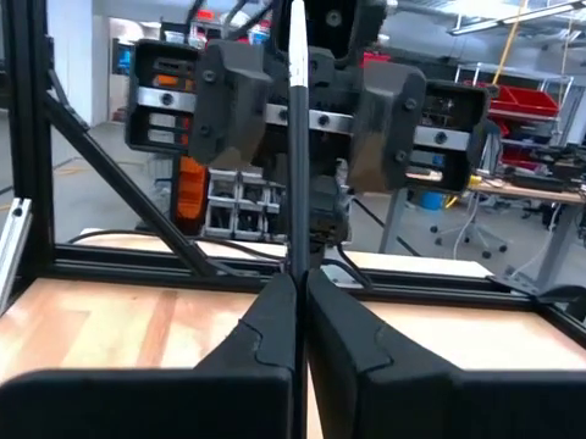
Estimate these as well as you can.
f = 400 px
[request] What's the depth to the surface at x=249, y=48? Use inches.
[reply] Roughly 7.3 inches.
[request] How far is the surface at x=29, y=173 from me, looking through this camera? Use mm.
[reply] Roughly 443 millimeters.
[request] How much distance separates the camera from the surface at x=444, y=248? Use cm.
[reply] Roughly 322.9 centimeters.
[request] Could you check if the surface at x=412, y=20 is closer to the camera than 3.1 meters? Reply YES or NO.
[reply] NO.
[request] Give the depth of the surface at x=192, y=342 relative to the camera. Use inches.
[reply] Roughly 16.5 inches.
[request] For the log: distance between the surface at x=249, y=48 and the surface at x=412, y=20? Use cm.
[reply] Roughly 487.3 centimeters.
